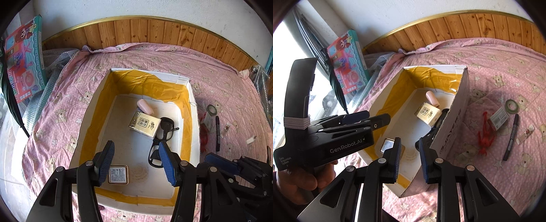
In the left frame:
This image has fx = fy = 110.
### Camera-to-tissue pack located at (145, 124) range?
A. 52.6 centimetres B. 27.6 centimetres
B

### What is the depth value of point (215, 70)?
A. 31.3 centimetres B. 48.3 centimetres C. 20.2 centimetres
B

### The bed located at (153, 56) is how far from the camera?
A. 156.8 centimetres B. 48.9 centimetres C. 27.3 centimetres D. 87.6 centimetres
B

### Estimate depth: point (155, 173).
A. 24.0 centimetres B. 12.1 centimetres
A

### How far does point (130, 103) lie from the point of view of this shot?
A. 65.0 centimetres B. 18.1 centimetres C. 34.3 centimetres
C

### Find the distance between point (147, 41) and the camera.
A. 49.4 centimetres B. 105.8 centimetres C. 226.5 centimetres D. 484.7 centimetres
A

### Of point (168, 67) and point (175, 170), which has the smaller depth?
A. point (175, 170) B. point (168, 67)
A

